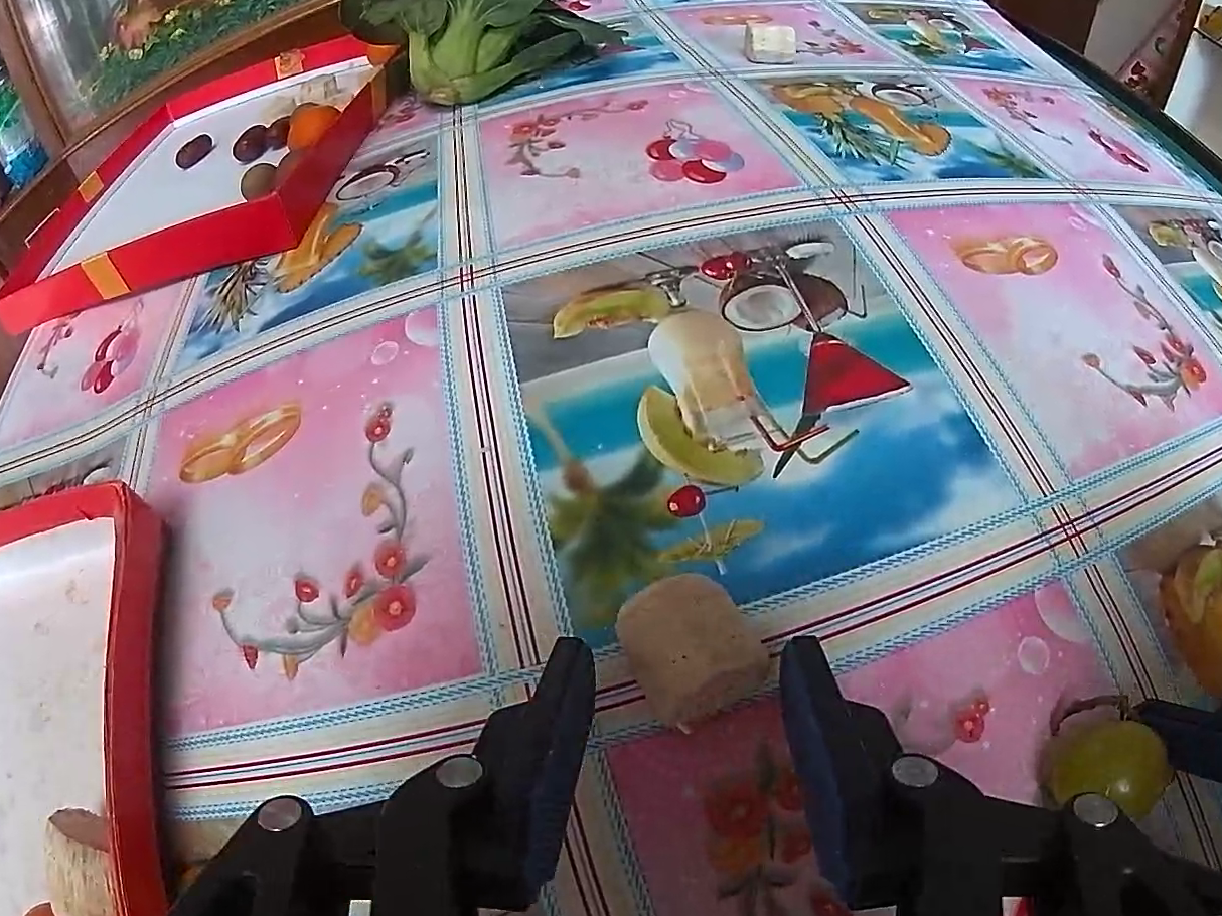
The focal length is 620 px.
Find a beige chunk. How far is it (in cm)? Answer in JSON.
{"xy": [696, 657], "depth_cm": 11.0}
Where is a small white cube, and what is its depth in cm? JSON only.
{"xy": [768, 43], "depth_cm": 28.9}
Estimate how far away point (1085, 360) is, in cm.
18.1
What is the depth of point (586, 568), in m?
0.146
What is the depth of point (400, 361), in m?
0.180
